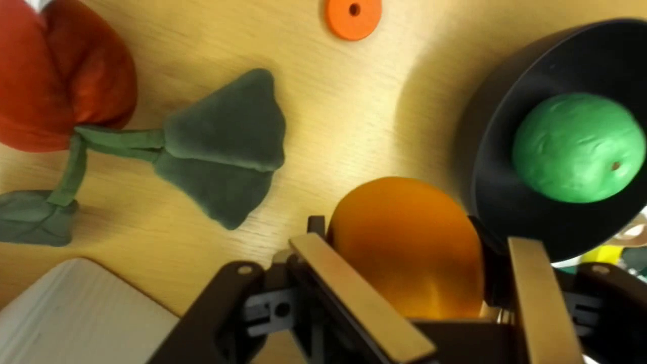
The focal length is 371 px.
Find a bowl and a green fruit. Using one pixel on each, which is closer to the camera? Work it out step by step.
Bowl: at (541, 223), depth ~ 31.4 cm
Green fruit: at (581, 148), depth ~ 24.2 cm
Comparison: 24.2 < 31.4
Closer to the camera: green fruit
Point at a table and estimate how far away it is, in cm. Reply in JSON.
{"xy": [323, 111], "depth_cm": 26.4}
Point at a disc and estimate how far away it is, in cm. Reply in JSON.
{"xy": [354, 15], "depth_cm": 23.8}
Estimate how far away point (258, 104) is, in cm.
22.9
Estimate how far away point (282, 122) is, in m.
0.245
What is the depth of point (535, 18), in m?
0.271
